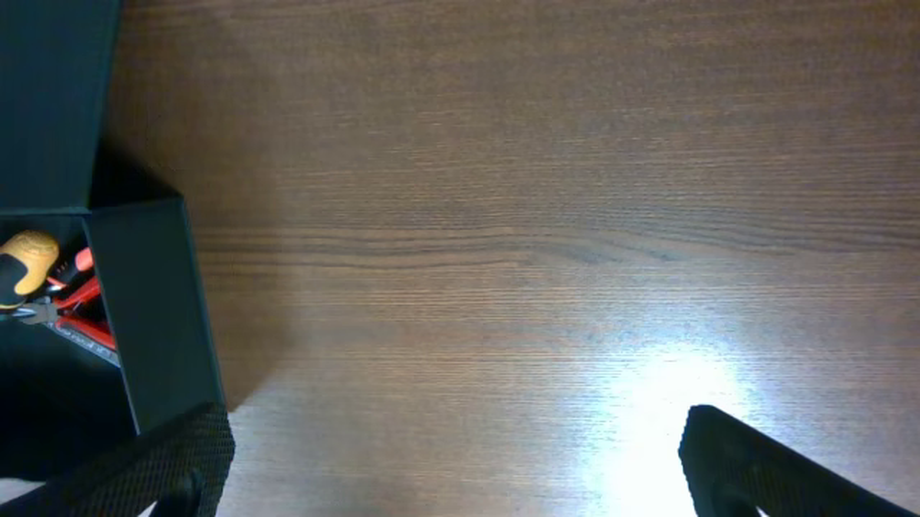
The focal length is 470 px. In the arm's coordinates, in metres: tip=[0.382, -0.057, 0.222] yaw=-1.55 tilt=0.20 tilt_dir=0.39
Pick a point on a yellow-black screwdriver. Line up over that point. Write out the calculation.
Yellow-black screwdriver: pixel (30, 250)
Going straight down, the gripper lands at: (482, 225)
Error right in the image ≈ -0.314 m
Error up in the image ≈ -0.017 m
Image right, in the arm's axes = (cos(yaw), sin(yaw)) = (cos(-1.55), sin(-1.55)) = (0.021, -1.000)
Image up, in the arm's axes = (-sin(yaw), cos(yaw)) = (1.000, 0.021)
Move = error right × image right + error up × image up = -0.314 × (0.021, -1.000) + (-0.017) × (1.000, 0.021) = (-0.024, 0.314) m
Target = tip + move = (0.382, -0.057) + (-0.024, 0.314) = (0.358, 0.257) m
Length of the move = √((-0.024)² + 0.314²) = 0.315 m
Lined up to begin with (within 0.02 m)? 0.315 ≥ 0.02, so no
